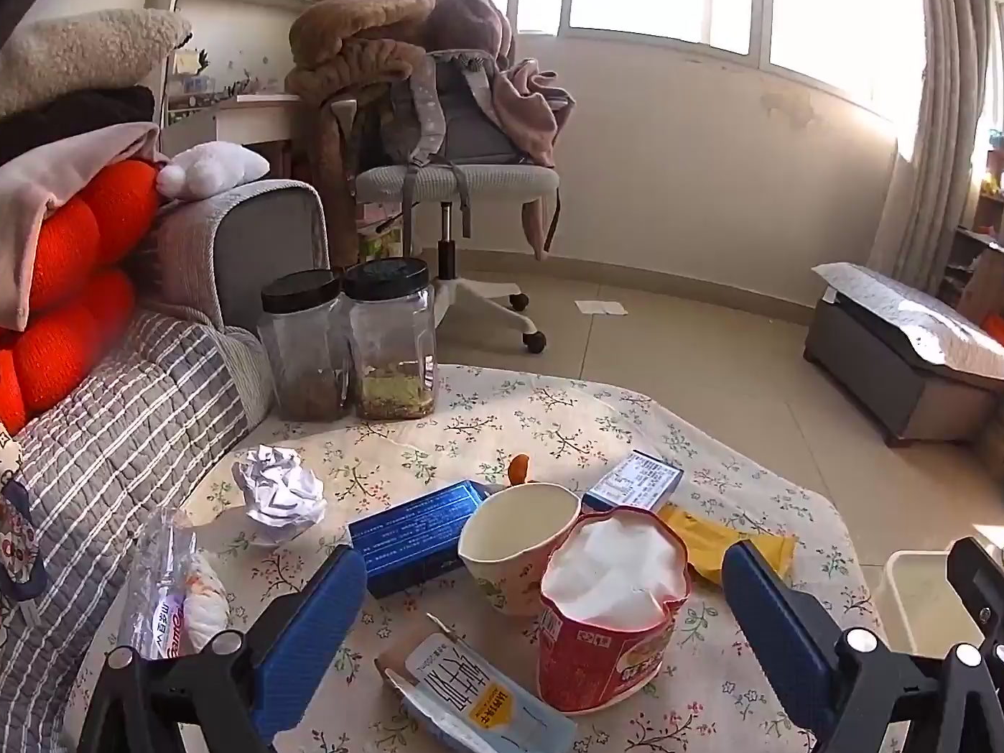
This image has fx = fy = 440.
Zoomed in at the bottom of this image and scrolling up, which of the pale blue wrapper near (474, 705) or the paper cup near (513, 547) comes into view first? the pale blue wrapper
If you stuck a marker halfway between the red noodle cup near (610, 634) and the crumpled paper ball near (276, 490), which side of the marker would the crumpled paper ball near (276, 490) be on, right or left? left
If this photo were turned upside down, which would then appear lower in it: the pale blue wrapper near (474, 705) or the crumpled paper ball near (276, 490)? the crumpled paper ball
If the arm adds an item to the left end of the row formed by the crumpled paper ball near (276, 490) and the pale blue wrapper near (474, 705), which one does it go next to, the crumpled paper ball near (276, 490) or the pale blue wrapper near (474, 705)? the crumpled paper ball
